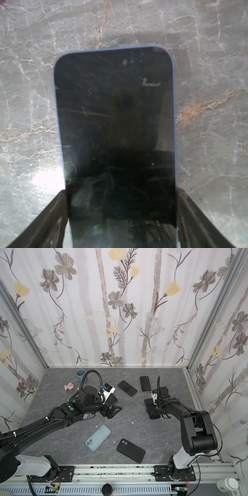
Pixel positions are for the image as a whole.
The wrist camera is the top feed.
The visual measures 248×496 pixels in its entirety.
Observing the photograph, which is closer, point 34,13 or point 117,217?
point 117,217

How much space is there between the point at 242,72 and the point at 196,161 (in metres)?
0.07

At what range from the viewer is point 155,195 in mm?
87

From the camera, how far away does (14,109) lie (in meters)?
0.12

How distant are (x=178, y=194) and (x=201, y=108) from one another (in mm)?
58

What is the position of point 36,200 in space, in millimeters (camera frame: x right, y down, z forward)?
(-80, 65, 128)

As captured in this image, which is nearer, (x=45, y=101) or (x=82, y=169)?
(x=82, y=169)

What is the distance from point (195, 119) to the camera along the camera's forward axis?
105mm

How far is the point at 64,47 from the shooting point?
0.11 meters

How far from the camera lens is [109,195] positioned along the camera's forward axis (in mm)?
87

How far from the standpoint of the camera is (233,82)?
10.0 cm

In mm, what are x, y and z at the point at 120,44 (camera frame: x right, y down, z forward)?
(-3, -58, 106)

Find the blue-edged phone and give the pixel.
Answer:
[115,128]

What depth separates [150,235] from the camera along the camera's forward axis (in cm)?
8.9

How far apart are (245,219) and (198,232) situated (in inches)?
2.71

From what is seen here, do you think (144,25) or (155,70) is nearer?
(155,70)

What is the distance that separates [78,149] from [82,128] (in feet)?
0.04

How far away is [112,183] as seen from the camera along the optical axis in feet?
0.28
